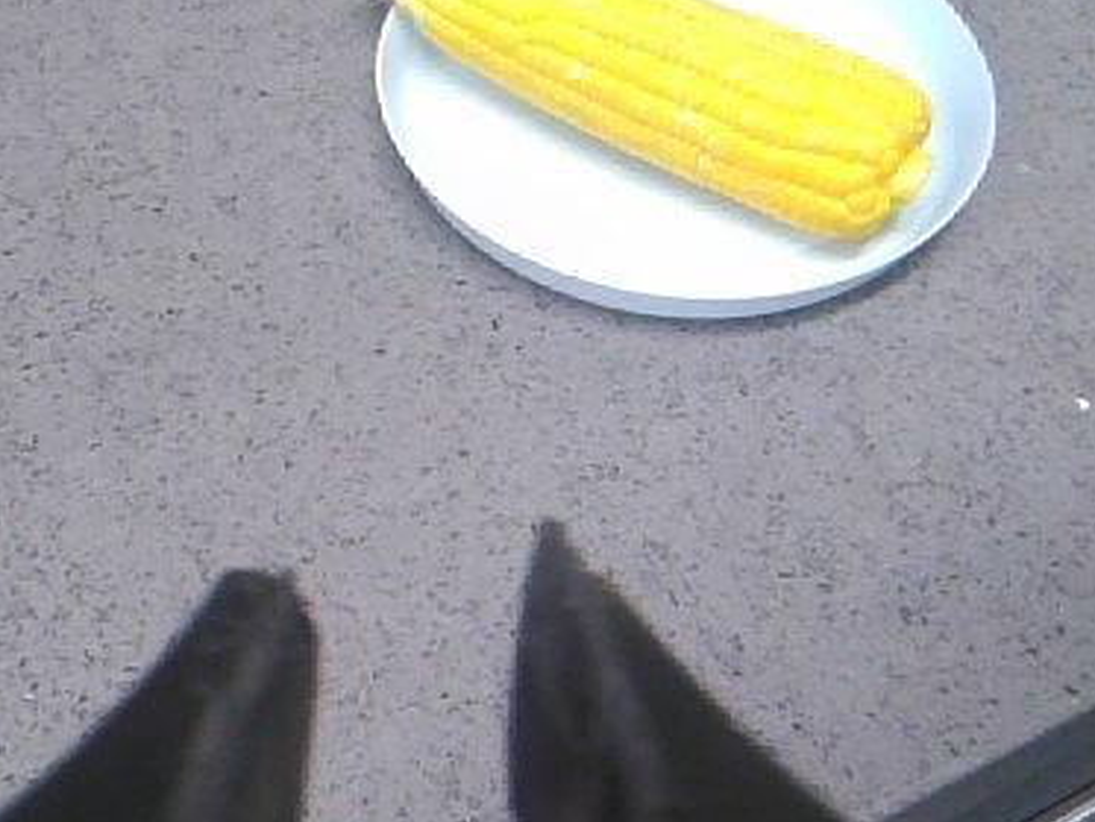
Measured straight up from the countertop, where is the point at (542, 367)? Its height is 0.0 cm.
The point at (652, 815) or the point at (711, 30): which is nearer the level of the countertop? It's the point at (711, 30).
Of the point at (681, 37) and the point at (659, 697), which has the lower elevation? It's the point at (681, 37).
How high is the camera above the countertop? The camera is at 30.5 cm.
